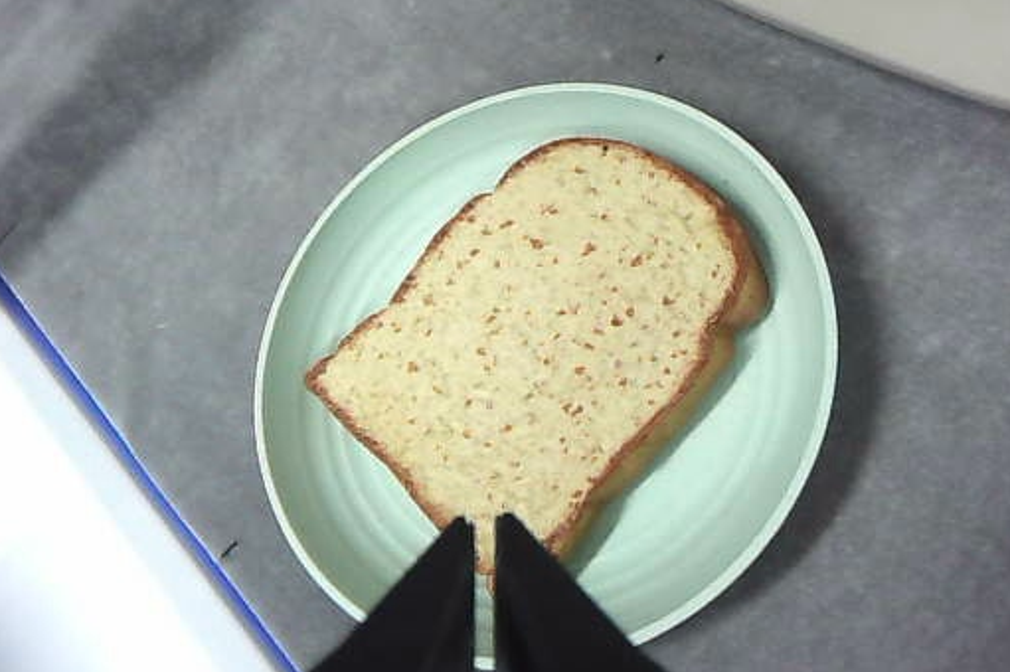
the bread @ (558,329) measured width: 14 cm
